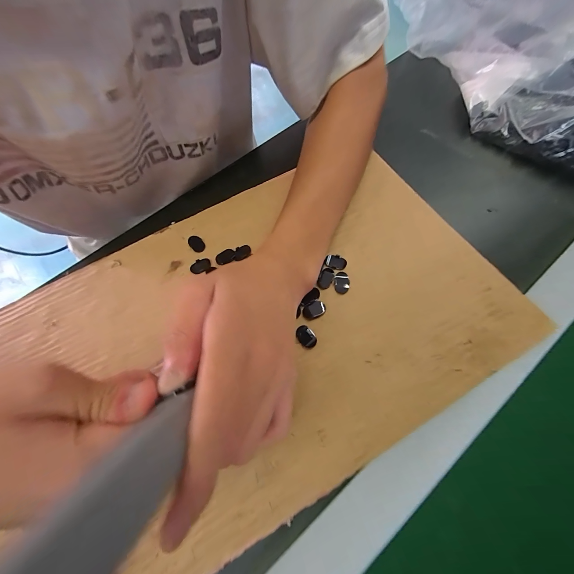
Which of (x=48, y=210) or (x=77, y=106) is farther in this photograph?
(x=48, y=210)

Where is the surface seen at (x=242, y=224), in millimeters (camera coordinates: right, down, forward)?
(-49, -69, 274)

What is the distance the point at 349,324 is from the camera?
0.220 metres

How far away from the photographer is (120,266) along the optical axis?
0.252 meters

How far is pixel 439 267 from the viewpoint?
235mm

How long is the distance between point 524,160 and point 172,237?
38.3 cm

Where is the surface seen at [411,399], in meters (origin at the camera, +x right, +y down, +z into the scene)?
(0.094, 0.084, 0.189)

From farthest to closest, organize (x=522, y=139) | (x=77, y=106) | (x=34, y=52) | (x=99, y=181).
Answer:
(x=522, y=139) → (x=99, y=181) → (x=77, y=106) → (x=34, y=52)

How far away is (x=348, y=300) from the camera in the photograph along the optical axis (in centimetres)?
22.9

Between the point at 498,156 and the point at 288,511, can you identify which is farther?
the point at 498,156

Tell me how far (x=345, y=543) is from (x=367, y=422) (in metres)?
0.080

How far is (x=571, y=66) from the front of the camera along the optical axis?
249 millimetres

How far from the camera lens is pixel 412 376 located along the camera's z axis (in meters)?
0.196

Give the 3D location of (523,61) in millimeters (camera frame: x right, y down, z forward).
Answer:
(262, -249, 277)

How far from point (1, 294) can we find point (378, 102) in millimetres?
1572

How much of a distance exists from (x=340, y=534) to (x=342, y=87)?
0.352 meters

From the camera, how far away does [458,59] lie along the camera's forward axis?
0.324m

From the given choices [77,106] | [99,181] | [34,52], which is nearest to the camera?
[34,52]

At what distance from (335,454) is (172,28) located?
32.7 centimetres

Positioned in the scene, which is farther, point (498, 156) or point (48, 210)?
point (498, 156)

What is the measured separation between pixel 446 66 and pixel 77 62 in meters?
0.411

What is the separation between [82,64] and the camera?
15.1 cm

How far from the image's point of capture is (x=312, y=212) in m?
0.202
